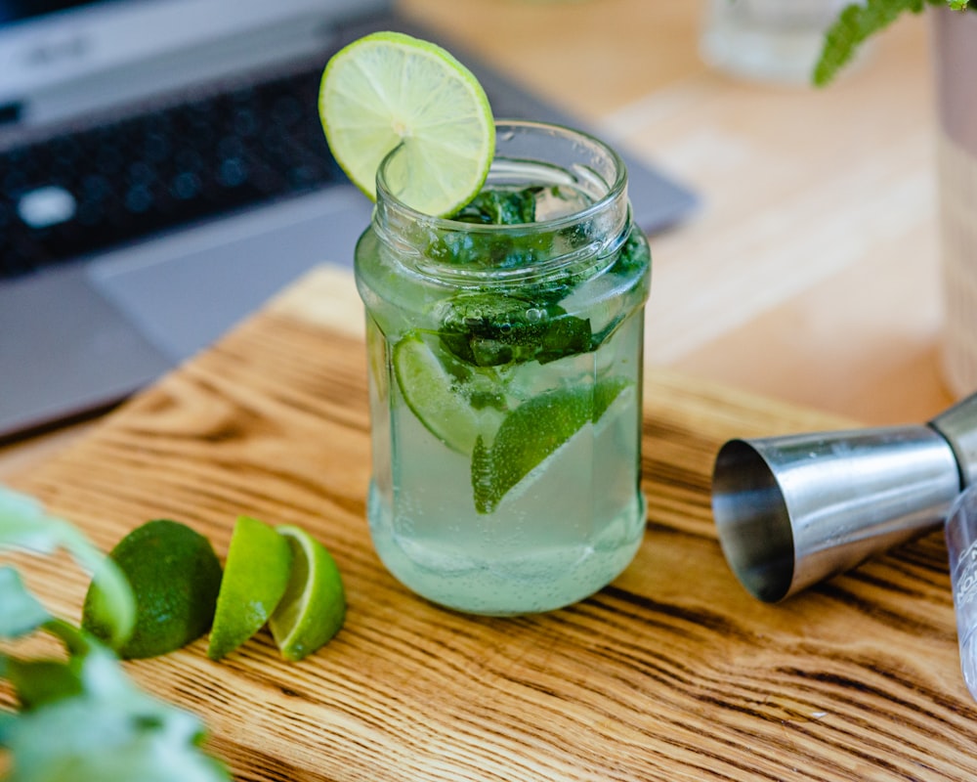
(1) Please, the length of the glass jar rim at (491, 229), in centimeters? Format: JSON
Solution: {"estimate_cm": 6.0}
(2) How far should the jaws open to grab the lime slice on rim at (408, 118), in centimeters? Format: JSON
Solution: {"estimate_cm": 4.7}
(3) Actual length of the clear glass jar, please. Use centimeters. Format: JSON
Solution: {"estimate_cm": 12.0}
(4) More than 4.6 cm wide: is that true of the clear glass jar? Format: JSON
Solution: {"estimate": true}
